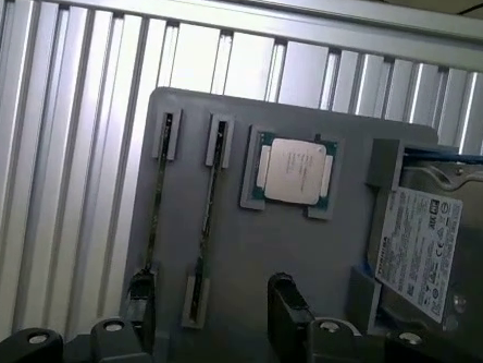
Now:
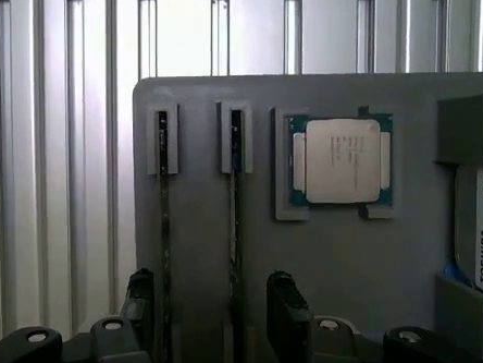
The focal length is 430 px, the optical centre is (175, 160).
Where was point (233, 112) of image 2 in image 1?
[220, 122]
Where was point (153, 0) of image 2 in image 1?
[176, 29]
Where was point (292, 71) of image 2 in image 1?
[270, 99]
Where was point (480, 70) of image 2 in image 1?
[410, 121]
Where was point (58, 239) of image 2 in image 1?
[76, 195]
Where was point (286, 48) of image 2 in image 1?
[269, 81]
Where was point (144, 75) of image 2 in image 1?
[160, 84]
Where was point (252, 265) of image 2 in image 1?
[218, 238]
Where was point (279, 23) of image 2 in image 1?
[266, 62]
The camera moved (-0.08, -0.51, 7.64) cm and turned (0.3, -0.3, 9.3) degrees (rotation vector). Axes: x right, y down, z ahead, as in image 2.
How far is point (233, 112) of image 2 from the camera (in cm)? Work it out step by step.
Match in image 1: (220, 122)
Lens distortion: small
Corrected for the turn = (220, 122) rotated by (-0.3, 0.3, -9.3) degrees = (216, 117)
Parallax in x = 216 - 233 = -17 px
Pixels from centre = 216 - 175 = 41 px
Depth = (focal length * move right - pixels from centre * move ahead) / parallax = (430 * (-0.08) - 41 * 7.64) / (-17) = (-34.4 - 313.24) / (-17) = -347.64 / (-17) = 20.4 cm
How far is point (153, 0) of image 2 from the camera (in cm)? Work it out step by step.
Match in image 1: (176, 29)
Lens distortion: small
Corrected for the turn = (176, 29) rotated by (-0.3, 0.3, -9.3) degrees = (157, 33)
Parallax in y = 33 - 0 = 33 px
Pixels from centre = 33 - 160 = -127 px
Depth = (focal length * move down - pixels from centre * move ahead) / parallax = (430 * (-0.51) - (-127) * 7.64) / 33 = (-219.3 - (-970.28)) / 33 = 750.98 / 33 = 22.8 cm
